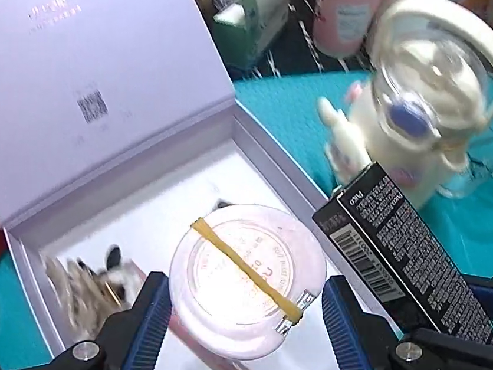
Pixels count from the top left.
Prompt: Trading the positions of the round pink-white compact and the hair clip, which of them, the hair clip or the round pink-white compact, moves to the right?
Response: the hair clip

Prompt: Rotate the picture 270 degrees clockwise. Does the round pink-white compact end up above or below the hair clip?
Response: above

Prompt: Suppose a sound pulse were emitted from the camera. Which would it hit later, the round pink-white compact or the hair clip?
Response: the hair clip

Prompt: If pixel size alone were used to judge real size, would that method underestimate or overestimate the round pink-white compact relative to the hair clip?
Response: overestimate

